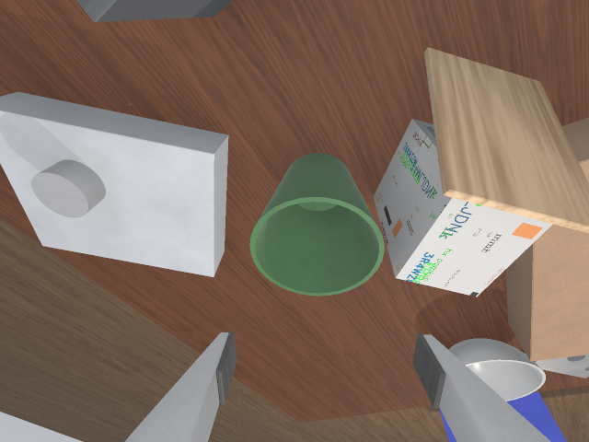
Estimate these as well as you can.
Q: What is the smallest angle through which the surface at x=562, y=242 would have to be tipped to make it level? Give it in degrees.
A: roughly 0 deg
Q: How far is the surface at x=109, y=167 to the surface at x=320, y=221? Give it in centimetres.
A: roughly 16.8 cm
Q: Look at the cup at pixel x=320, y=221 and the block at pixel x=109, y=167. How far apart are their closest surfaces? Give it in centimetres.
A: roughly 4.4 cm
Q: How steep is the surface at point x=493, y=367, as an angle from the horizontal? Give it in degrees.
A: roughly 44 deg
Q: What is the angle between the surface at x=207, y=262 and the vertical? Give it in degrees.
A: roughly 90 deg
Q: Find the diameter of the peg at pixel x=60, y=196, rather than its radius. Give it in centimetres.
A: roughly 3.8 cm
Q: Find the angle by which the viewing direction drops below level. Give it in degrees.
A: roughly 53 deg
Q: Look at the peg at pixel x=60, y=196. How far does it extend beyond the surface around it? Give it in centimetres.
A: roughly 2.0 cm
